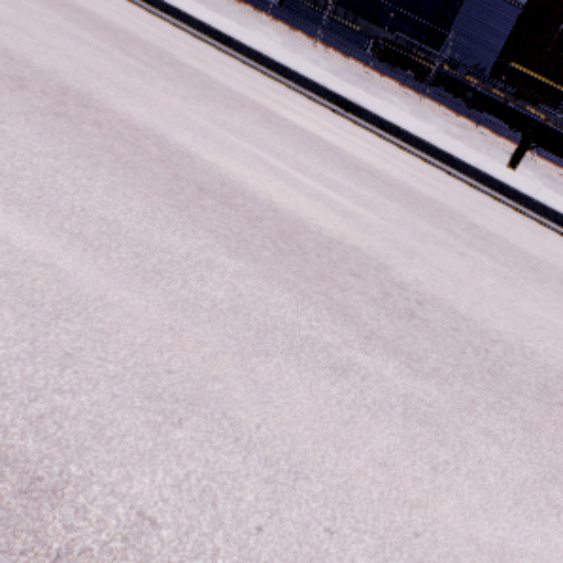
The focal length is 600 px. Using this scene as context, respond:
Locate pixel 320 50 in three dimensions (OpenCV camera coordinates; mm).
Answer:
(1410, -7620, 22239)

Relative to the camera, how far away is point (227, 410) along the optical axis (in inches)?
101

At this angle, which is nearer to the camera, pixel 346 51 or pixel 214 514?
pixel 214 514

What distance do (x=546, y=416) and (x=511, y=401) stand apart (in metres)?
0.27

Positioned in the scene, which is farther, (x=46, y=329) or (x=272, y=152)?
(x=272, y=152)

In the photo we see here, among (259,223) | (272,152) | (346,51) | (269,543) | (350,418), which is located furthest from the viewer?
(346,51)

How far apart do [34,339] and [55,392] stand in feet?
1.11

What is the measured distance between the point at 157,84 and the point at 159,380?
19.3 ft

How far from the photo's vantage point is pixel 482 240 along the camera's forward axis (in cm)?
758

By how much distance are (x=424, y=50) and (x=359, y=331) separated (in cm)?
2388

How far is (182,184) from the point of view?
16.2ft

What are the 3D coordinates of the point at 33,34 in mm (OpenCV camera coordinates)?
(-2673, -2585, 7317)

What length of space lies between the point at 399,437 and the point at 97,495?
5.08 ft

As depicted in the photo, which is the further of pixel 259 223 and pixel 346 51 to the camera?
pixel 346 51

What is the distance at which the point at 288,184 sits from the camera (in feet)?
20.4

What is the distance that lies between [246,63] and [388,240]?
7645 mm

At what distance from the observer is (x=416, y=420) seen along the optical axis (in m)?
3.11

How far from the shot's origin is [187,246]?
395cm

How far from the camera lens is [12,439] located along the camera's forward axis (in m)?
2.00

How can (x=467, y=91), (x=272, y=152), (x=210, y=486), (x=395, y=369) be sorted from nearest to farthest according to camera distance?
1. (x=210, y=486)
2. (x=395, y=369)
3. (x=272, y=152)
4. (x=467, y=91)

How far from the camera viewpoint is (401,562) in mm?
2128

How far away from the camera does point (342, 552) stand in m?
2.07

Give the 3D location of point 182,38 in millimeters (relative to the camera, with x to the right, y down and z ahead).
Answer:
(-1729, -4206, 11899)
